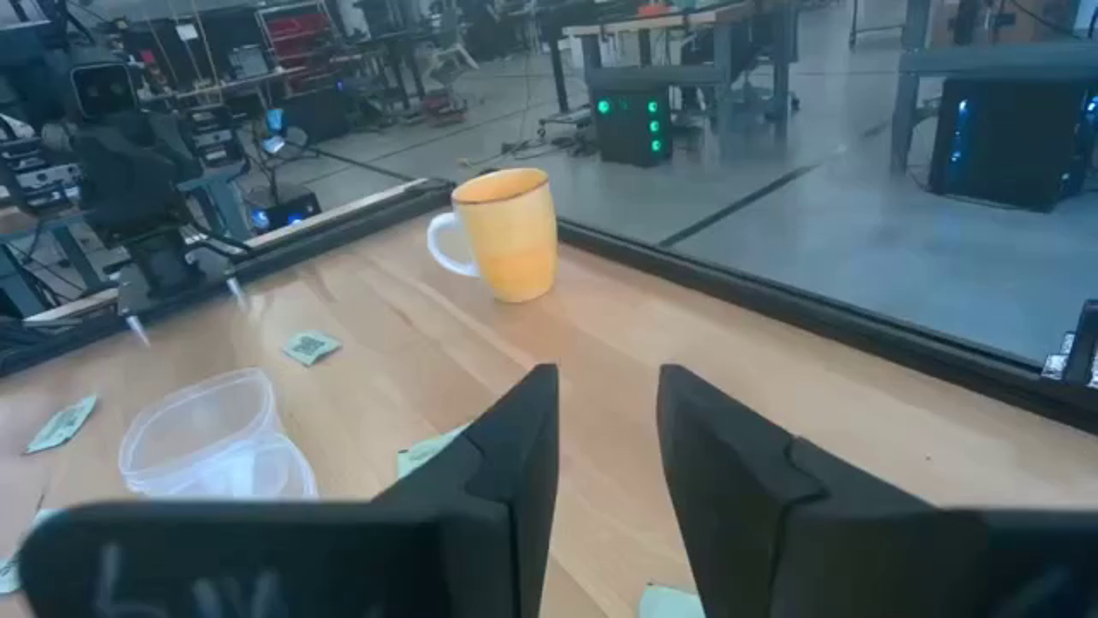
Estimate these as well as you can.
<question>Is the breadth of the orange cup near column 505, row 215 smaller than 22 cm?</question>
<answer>yes</answer>
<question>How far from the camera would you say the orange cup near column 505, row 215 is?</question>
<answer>465 mm</answer>
